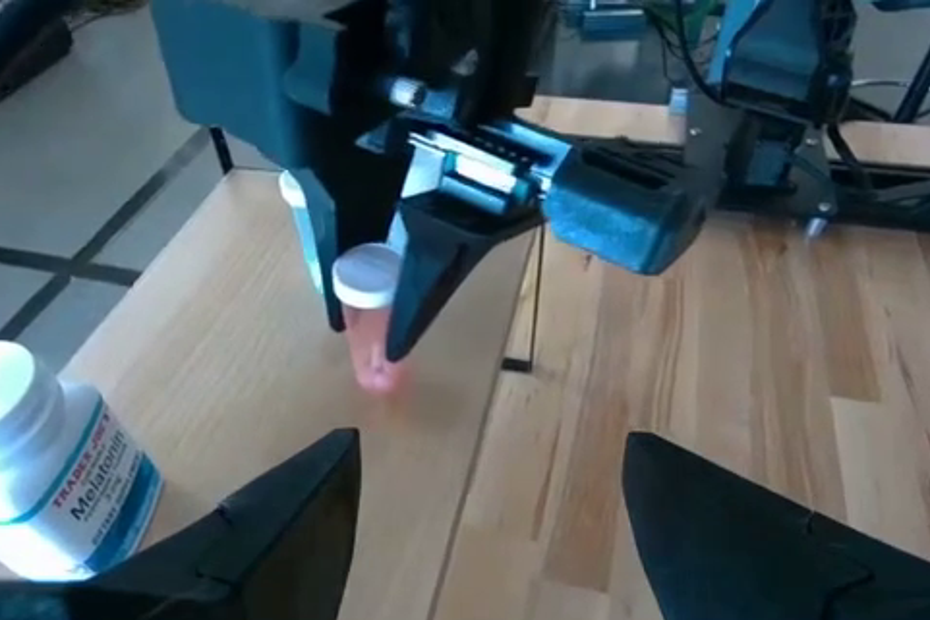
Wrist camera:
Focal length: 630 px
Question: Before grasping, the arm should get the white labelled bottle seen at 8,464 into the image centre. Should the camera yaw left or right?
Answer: left

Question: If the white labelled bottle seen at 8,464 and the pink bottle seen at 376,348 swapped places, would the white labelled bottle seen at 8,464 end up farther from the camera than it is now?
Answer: yes

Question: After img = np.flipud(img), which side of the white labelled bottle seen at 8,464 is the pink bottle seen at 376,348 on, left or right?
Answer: right

